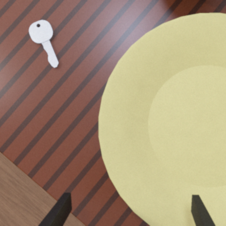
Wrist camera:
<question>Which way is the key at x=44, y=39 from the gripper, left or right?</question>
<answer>left</answer>
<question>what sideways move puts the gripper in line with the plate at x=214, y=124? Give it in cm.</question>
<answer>8 centimetres to the right</answer>
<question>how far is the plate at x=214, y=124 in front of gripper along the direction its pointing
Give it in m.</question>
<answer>0.05 metres</answer>
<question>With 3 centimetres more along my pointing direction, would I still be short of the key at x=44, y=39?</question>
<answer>yes</answer>
